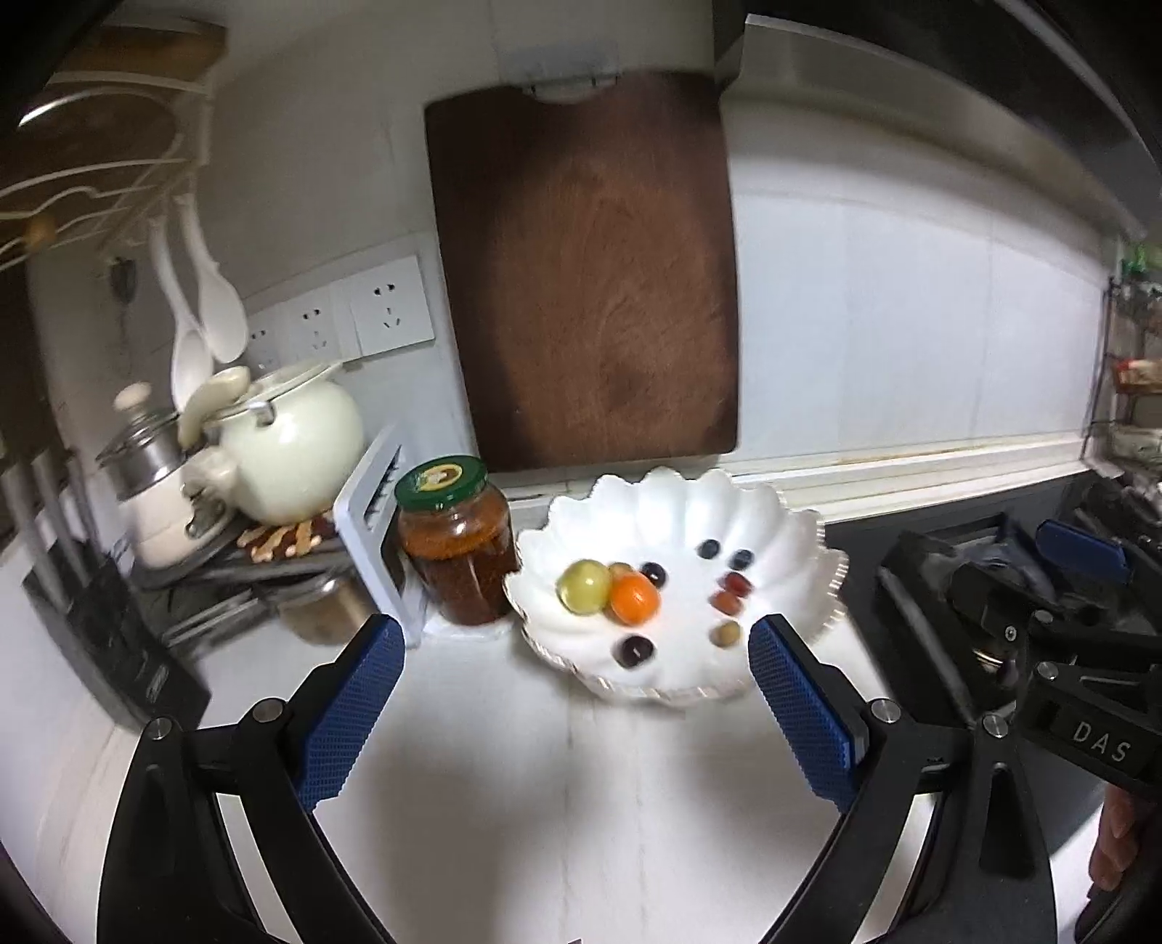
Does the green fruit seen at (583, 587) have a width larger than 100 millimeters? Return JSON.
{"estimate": false}
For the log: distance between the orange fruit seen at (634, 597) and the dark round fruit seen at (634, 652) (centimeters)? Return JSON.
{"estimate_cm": 4.9}
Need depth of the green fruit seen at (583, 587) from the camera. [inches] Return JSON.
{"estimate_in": 15.0}
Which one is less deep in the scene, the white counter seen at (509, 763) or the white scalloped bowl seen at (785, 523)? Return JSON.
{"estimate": "white counter"}
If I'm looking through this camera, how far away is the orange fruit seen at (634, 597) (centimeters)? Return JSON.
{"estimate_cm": 36.3}
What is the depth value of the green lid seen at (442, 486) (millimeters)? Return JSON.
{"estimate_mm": 355}
